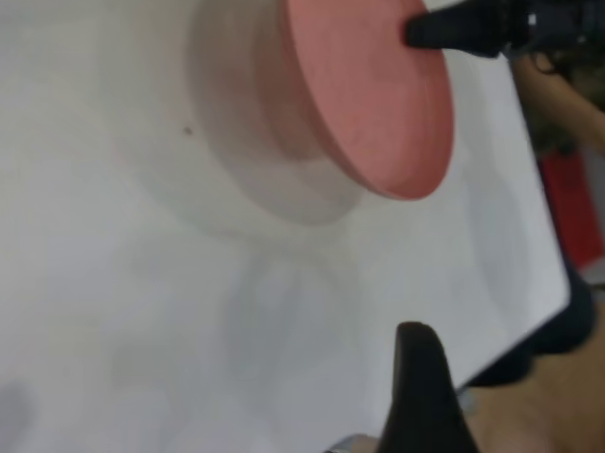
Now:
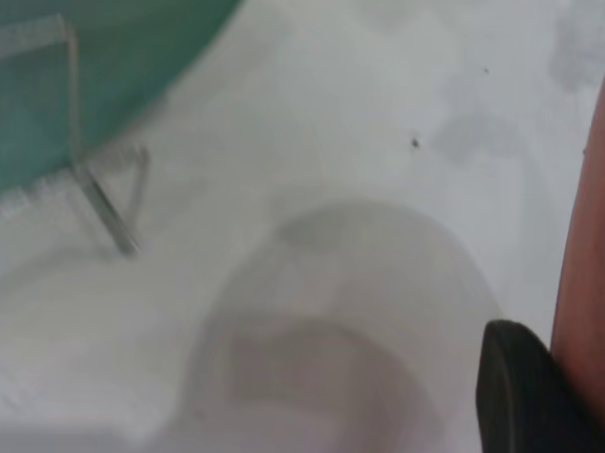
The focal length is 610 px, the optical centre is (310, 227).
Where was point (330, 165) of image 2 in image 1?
[102, 115]
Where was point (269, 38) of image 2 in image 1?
out of view
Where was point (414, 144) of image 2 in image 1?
[185, 128]
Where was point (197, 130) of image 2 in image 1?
out of view
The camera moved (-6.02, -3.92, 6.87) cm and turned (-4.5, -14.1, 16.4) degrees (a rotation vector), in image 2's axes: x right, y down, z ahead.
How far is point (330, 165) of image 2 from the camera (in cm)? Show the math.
Same point in image 1: (102, 115)
Lens distortion: small
Without the rotation = (102, 115) rotated by (4.5, 14.1, -16.4) degrees = (228, 113)
Shift in x = 228 - 330 = -102 px
Pixels from centre = 228 - 310 = -82 px
Depth = (focal length × move right - pixels from centre × move ahead) / shift = (610 × (-6.02) - (-82) × 6.87) / (-102) = (-3672.2 - (-563.34)) / (-102) = -3108.86 / (-102) = 30.5 cm
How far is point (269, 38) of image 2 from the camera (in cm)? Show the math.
Same point in image 1: out of view, so can't triangulate
Estimated depth ≈ 31.5 cm
